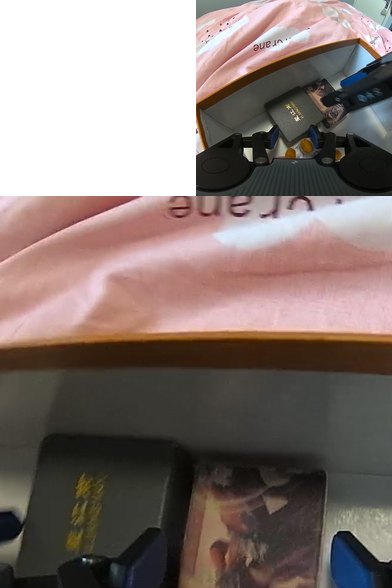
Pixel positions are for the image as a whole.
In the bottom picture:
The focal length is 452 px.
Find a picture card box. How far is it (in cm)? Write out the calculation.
Pixel: (257, 551)
Edge pixels: (183, 549), (317, 563)
Span in pixels = √((317 - 183)² + (563 - 549)²) = 135 px
Physical span ≈ 5.6 cm
Depth = focal length × physical span / span in pixels = 452 × 5.6 / 135 = 18.7 cm
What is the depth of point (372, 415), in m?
0.136
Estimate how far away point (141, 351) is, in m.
0.117
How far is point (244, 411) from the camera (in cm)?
14.4
